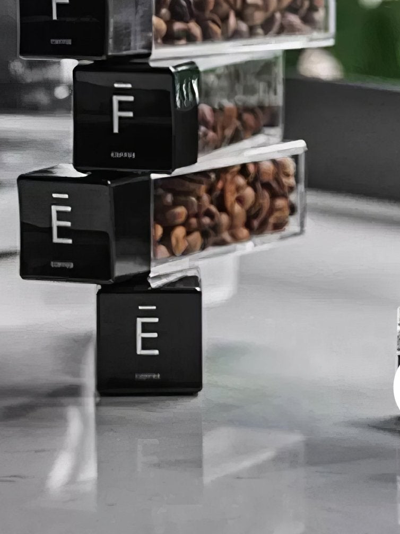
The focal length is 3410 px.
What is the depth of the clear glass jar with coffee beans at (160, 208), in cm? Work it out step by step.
Edges: (19, 232), (305, 201)
Physical size ~ 9.1 cm
Size in pixels = sqrt((305 - 19)**2 + (232 - 201)**2) = 288 px
Distance from the camera = focal length * physical size / size in pixels = 3410 * 9.1 / 288 = 107.7 cm
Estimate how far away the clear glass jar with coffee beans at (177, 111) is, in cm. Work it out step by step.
Edges: (73, 119), (283, 107)
Physical size ~ 6.6 cm
Size in pixels = sqrt((283 - 73)**2 + (119 - 107)**2) = 210 px
Distance from the camera = focal length * physical size / size in pixels = 3410 * 6.6 / 210 = 107.2 cm
